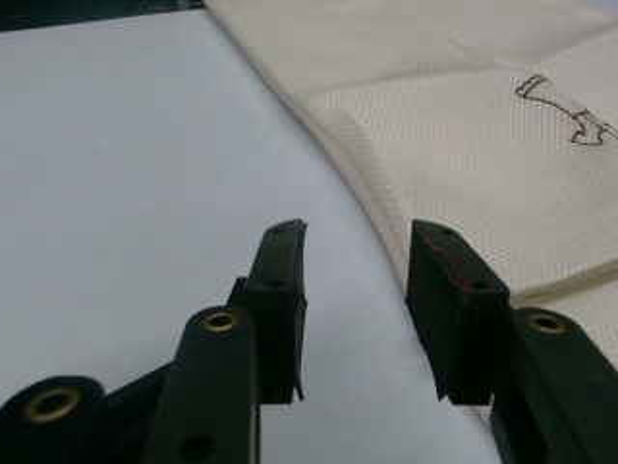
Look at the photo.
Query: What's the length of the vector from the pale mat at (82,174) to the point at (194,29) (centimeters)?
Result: ~19.1cm.
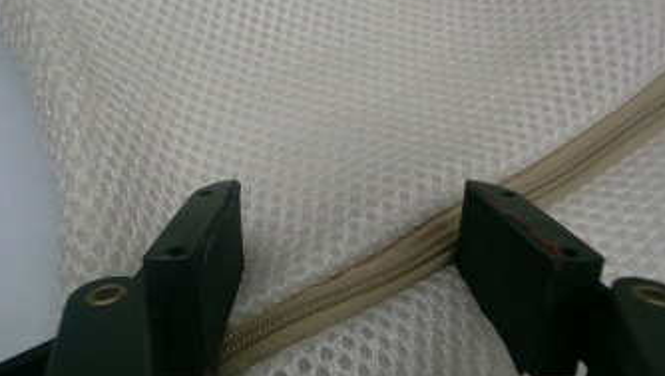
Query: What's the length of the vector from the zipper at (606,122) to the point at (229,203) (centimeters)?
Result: ~10.4cm.
